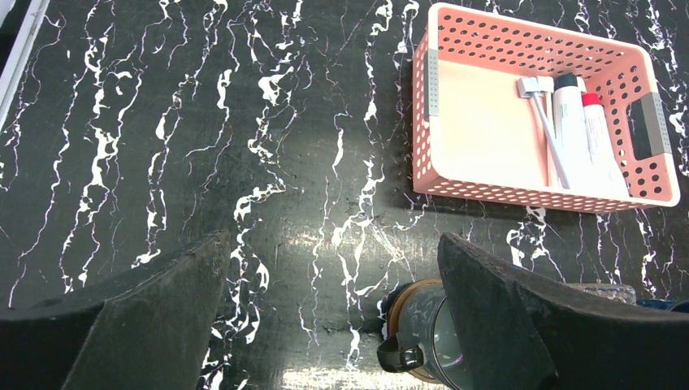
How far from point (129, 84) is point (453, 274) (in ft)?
1.337

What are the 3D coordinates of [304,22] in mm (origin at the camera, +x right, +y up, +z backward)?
(-44, 227, -451)

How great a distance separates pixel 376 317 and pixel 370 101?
10.04 inches

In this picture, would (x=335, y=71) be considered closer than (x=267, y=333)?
No

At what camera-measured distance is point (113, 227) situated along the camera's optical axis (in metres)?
0.347

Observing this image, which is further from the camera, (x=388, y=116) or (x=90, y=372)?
(x=388, y=116)

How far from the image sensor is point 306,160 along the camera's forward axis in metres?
0.403

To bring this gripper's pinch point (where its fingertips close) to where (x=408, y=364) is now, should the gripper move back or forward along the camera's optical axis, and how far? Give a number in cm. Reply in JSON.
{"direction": "forward", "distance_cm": 11.6}

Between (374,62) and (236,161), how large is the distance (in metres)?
0.221

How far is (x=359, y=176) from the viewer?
40.9 cm

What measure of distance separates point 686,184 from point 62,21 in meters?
0.837

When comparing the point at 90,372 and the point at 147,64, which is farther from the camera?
the point at 147,64

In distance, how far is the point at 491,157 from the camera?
447 millimetres

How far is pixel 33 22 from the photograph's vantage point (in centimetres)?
38.6

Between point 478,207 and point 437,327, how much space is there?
8.22 inches

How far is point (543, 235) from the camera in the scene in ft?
1.424

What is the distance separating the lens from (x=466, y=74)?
1.553ft

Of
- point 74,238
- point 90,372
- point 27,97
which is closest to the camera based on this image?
point 90,372

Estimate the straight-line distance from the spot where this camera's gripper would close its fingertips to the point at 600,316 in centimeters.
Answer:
10.0

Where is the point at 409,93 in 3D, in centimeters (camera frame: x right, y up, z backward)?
(9.2, 13.5, -45.2)

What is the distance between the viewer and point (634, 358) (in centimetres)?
5.3

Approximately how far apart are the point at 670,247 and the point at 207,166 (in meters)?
0.601

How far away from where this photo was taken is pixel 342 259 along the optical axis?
14.99 inches

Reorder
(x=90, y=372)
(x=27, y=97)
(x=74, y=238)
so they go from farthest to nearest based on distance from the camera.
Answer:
(x=27, y=97)
(x=74, y=238)
(x=90, y=372)

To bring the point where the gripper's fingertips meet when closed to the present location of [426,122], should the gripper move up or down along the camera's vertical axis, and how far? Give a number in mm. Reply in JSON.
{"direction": "up", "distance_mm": 94}

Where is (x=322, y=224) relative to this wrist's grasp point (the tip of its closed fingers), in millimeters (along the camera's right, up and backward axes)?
(-14, -11, -238)

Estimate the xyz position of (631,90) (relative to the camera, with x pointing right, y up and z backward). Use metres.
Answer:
(0.373, 0.137, -0.440)
